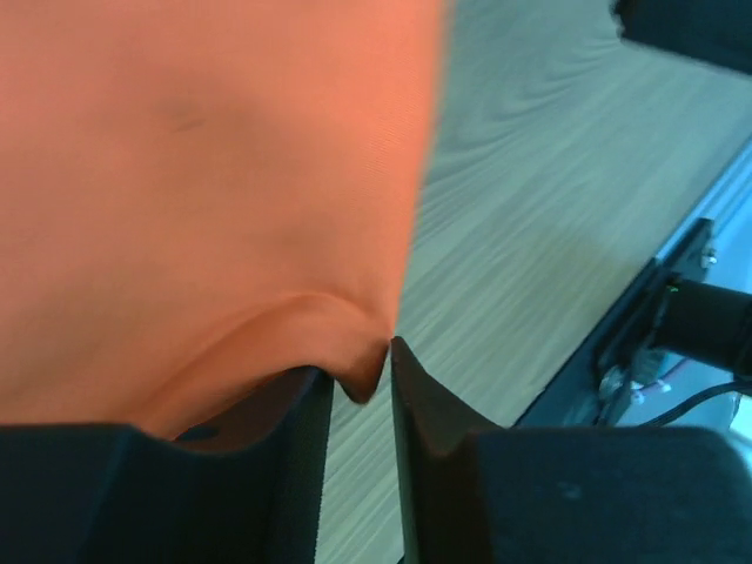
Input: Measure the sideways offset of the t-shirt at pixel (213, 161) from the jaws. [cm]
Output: left: 3.8 centimetres
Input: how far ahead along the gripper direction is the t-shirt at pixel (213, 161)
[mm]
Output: 23 millimetres
